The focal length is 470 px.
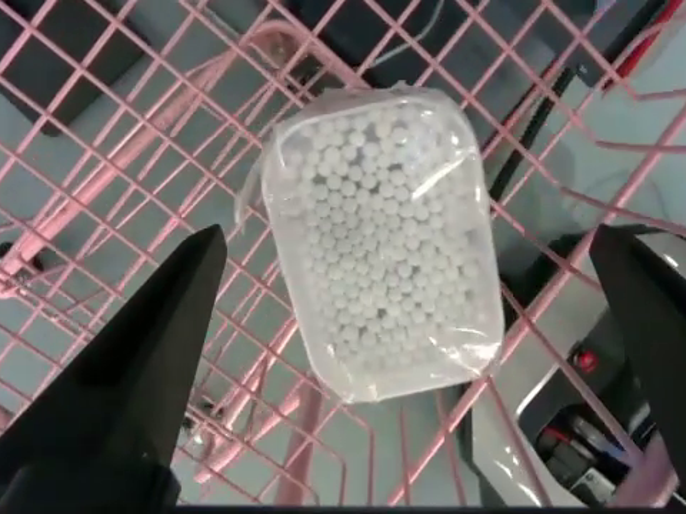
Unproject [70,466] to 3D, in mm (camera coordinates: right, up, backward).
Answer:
(-37, -29, -67)

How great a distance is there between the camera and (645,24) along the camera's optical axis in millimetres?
292

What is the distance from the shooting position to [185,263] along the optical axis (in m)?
0.114

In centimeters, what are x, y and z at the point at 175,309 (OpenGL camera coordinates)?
(-3.4, -1.1, -9.9)

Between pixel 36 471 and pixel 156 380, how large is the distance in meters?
0.025

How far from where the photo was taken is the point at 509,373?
608mm

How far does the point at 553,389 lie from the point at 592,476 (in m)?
0.180

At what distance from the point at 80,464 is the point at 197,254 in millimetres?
58

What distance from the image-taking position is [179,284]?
107mm

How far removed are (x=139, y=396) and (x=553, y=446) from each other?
2.331 feet

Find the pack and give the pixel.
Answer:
[382,264]

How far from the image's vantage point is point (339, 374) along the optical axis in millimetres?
140

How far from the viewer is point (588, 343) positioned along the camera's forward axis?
596mm

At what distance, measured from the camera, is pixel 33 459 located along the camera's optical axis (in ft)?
0.224

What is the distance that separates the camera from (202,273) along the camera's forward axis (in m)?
0.116
